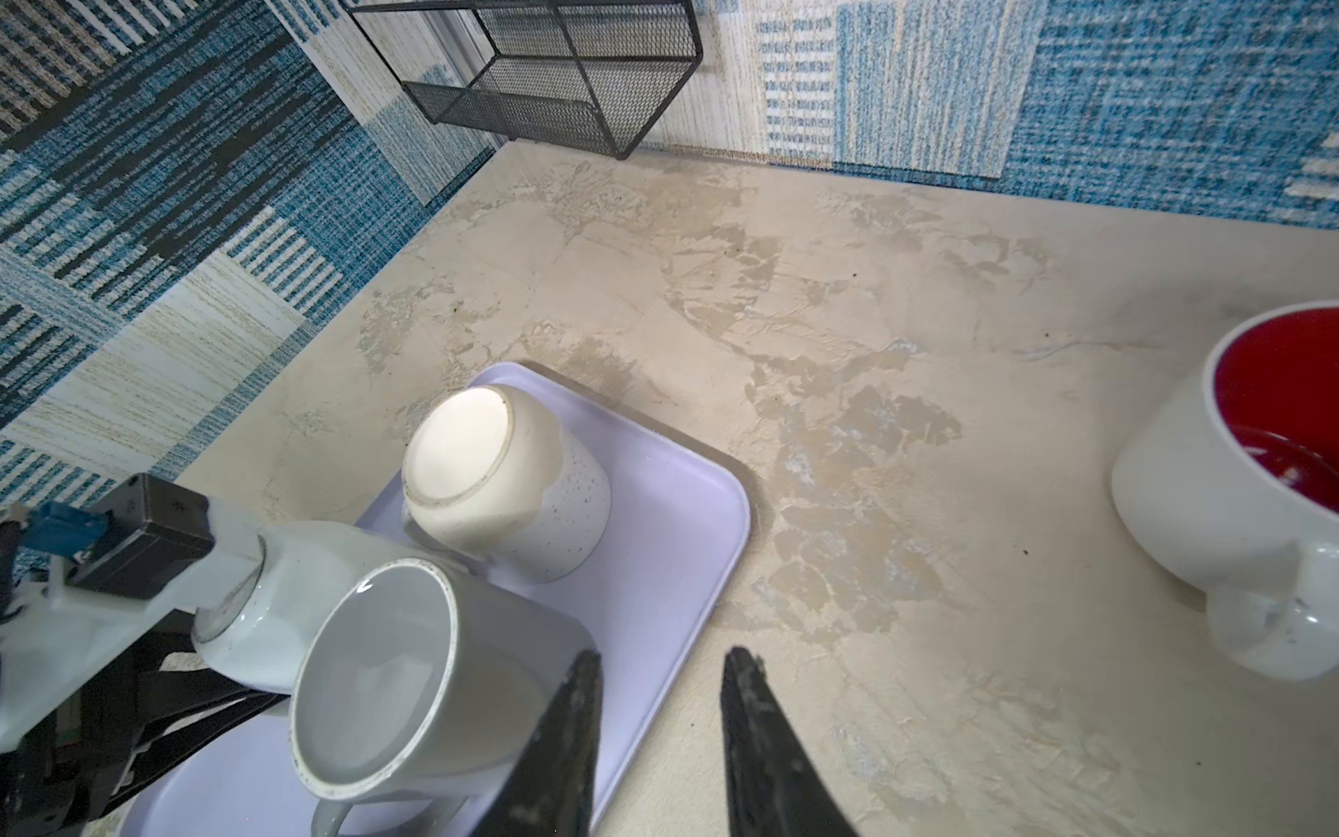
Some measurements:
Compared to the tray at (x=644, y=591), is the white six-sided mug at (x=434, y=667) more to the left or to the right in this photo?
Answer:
left
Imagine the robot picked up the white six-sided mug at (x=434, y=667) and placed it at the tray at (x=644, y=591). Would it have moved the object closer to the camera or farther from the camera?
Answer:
farther
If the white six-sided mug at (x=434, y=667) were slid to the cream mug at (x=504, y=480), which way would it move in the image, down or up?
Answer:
up
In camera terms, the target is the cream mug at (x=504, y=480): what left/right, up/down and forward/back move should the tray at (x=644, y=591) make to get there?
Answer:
left: 2.6 inches; up: 2.6 inches; back: 1.8 inches
